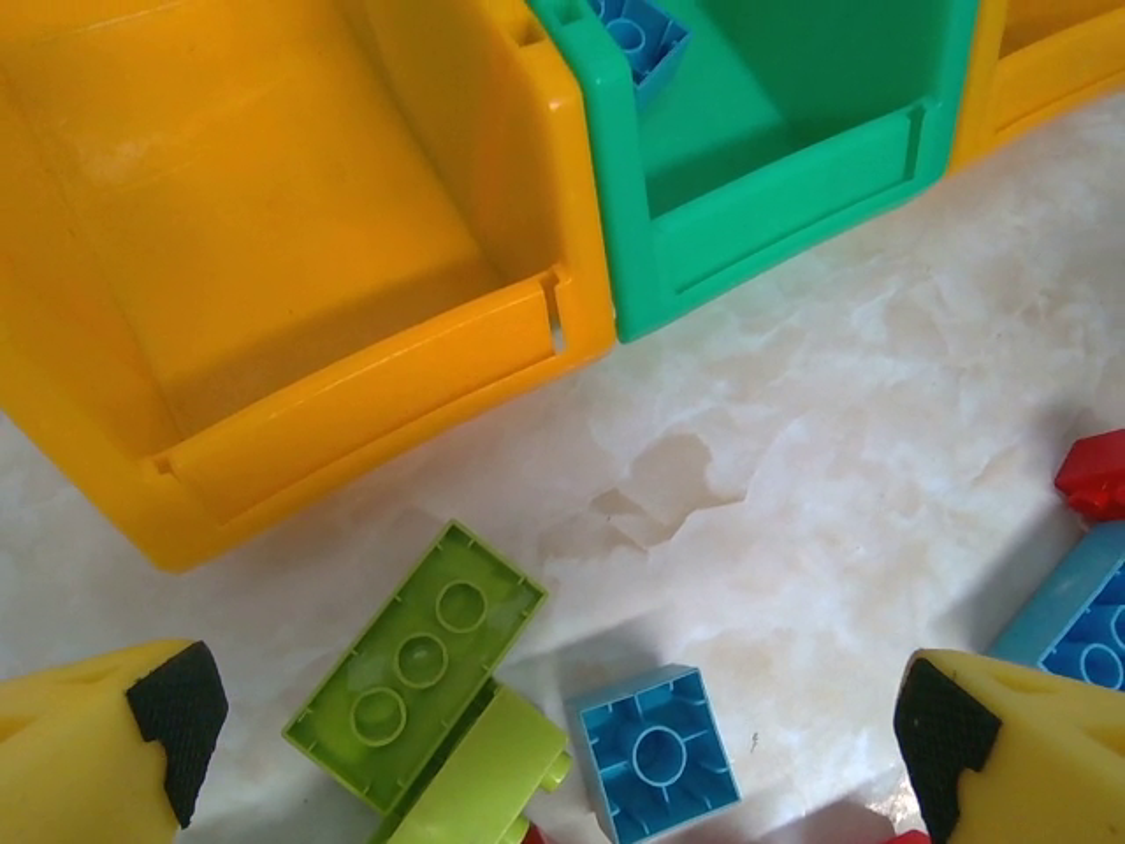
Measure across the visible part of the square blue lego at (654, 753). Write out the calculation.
Actual size ~ 3.4 cm
Opposite edges: (586, 776), (718, 732)
Size in the image = sqrt((718 - 586)**2 + (776 - 732)**2) = 139 px
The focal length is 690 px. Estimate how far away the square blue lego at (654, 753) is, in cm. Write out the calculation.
Depth = focal length * actual size / size in the image = 690 * 3.4 / 139 = 16.9 cm
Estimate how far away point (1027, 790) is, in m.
0.070
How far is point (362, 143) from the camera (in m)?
0.215
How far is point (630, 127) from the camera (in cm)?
14.8
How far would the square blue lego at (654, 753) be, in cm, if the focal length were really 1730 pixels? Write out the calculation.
Depth = focal length * actual size / size in the image = 1730 * 3.4 / 139 = 42.3 cm
